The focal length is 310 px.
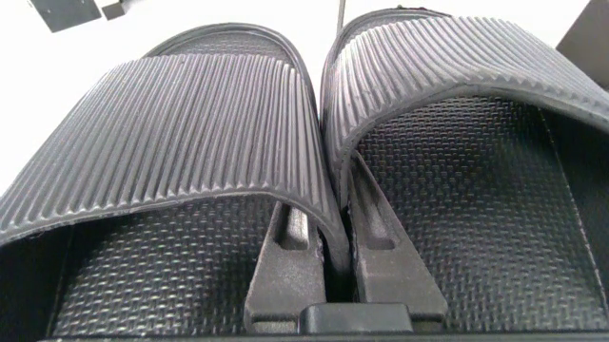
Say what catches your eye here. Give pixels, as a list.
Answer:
- black slippers (219,123)

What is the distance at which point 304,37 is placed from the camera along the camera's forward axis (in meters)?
0.794
